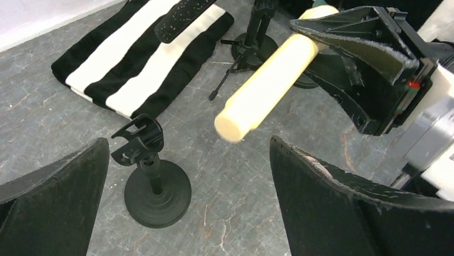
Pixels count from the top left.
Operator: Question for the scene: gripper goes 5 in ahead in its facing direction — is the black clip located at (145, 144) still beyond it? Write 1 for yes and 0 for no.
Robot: 0
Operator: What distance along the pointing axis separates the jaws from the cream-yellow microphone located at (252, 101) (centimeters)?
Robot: Approximately 6 cm.
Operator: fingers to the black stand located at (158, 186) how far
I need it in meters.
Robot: Approximately 0.30 m.
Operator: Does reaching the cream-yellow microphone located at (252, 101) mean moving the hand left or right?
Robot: Right.
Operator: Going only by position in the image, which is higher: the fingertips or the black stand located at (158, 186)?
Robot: The fingertips.
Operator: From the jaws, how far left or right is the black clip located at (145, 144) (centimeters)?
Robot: 4 cm to the left.
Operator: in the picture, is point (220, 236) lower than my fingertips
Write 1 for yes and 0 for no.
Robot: 1.
